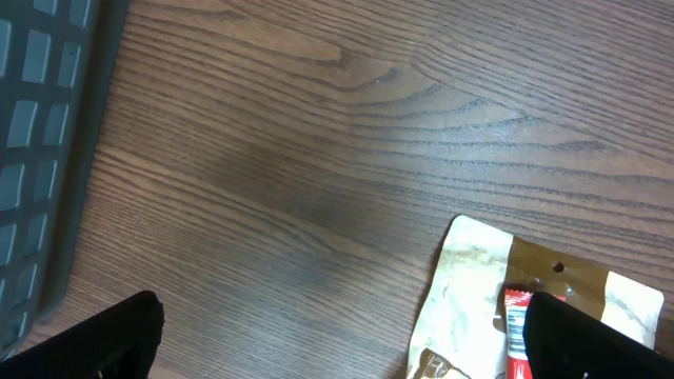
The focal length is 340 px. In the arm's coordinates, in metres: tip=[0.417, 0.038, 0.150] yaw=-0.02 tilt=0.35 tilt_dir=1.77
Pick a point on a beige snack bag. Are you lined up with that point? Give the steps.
Beige snack bag: pixel (490, 259)
Going straight down, the gripper lands at: (354, 213)
Gap right in the picture ≈ 0.097 m
Gap up in the picture ≈ -0.030 m
Picture right, in the arm's axes = (cos(yaw), sin(yaw)) = (cos(-0.02), sin(-0.02)) = (1.000, -0.020)
Picture up, in the arm's axes = (-sin(yaw), cos(yaw)) = (0.020, 1.000)
Move = gap right · picture right + gap up · picture up = 0.097 · (1.000, -0.020) + (-0.030) · (0.020, 1.000) = (0.096, -0.032) m
Target = tip + move = (0.417, 0.038) + (0.096, -0.032) = (0.513, 0.006) m
Length of the move = √(0.096² + (-0.032)²) = 0.101 m
Lined up (within 0.02 m)? 0.101 ≥ 0.02, so no
